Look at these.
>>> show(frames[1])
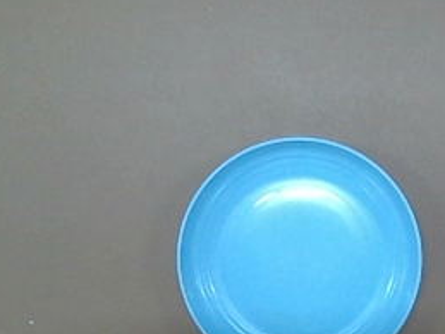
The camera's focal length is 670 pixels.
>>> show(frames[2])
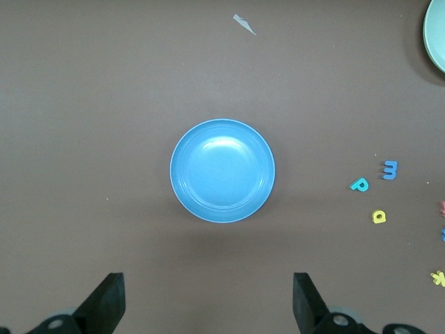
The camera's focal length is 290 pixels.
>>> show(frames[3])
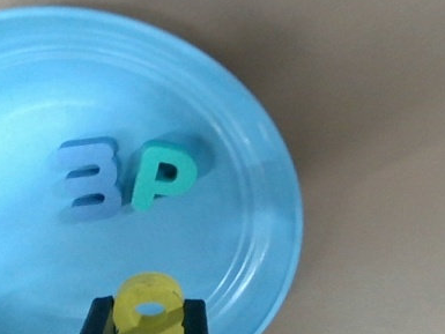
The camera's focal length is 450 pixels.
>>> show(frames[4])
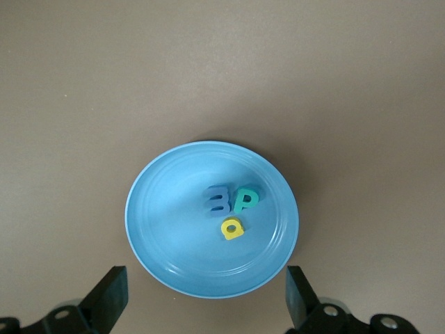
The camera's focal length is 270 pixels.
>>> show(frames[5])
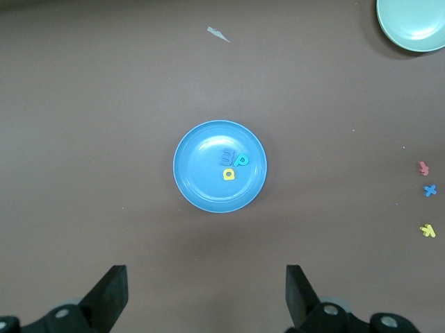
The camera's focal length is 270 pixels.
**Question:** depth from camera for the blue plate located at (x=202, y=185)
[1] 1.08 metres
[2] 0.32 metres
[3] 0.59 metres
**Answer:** 3

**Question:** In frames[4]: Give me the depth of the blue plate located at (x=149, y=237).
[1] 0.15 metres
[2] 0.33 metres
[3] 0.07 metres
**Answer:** 2

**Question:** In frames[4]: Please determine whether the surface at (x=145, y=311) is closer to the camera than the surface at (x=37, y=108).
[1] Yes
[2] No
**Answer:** 2

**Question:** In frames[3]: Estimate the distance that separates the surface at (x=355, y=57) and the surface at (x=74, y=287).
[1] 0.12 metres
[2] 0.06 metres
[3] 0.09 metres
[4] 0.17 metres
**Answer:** 4

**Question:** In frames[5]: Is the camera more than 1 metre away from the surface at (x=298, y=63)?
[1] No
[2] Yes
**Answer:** 1

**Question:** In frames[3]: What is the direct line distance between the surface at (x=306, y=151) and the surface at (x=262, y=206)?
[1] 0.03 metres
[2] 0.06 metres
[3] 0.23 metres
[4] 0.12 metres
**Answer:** 1

